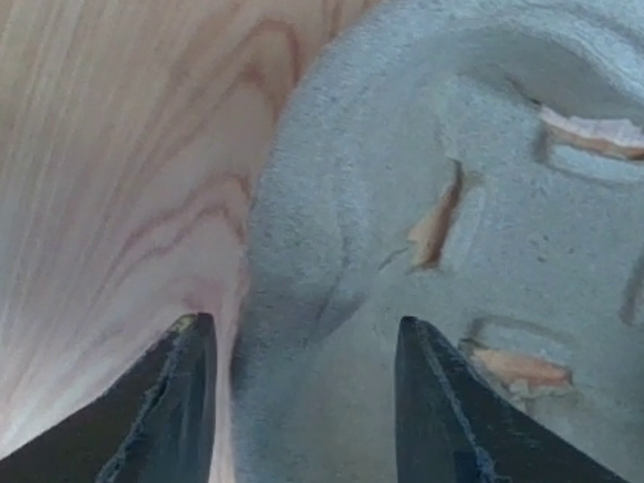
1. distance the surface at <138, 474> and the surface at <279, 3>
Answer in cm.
approximately 11 centimeters
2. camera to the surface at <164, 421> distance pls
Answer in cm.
approximately 10 centimeters
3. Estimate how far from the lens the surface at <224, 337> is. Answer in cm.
approximately 20 centimeters
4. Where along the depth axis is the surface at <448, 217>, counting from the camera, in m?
approximately 0.18 meters
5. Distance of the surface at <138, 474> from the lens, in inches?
approximately 3 inches
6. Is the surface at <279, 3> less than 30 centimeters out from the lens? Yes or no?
yes
